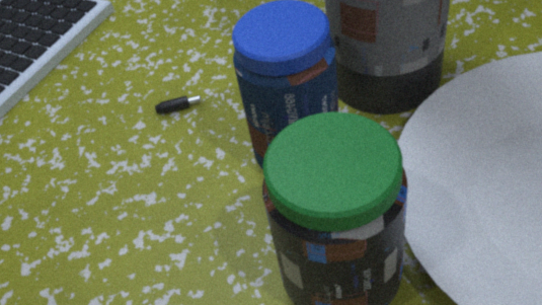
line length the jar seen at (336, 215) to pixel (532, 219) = 6.8 inches
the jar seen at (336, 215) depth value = 10.8 inches
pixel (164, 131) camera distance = 19.1 inches
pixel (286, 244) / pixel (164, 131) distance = 8.4 inches
